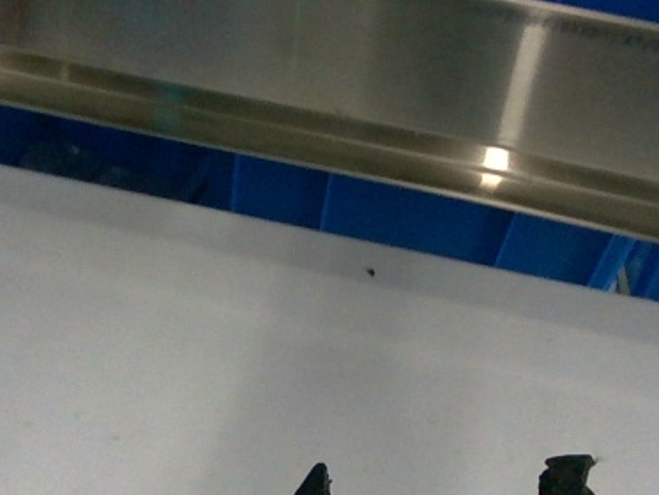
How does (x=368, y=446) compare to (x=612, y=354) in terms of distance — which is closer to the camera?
(x=368, y=446)

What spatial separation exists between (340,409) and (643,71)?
0.697 ft

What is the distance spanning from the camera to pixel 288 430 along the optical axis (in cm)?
35.1

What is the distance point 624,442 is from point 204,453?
0.714ft

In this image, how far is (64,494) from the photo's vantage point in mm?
322

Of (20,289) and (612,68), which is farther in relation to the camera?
(20,289)

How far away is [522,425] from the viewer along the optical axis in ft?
1.183

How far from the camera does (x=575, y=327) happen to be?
41.1cm

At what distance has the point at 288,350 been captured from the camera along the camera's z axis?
38.6 centimetres

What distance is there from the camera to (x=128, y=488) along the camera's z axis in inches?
12.79

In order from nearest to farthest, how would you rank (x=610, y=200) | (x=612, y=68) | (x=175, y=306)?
(x=612, y=68), (x=610, y=200), (x=175, y=306)

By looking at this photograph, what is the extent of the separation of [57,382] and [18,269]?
8.6 cm

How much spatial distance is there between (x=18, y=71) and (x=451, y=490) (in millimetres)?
307

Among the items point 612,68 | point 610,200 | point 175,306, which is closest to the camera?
point 612,68

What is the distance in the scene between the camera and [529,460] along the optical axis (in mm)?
346

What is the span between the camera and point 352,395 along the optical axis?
1.209 ft

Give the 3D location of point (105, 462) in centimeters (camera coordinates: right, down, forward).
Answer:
(-10.6, 10.2, 33.4)

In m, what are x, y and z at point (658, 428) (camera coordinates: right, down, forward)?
(0.178, 0.098, 0.365)

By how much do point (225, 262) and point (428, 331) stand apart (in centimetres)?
12.8

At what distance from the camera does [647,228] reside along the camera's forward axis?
352mm

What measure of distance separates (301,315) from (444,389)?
0.092 m

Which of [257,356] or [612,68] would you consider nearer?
[612,68]

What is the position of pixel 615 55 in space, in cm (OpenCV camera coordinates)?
(12.0, -8.0, 30.1)
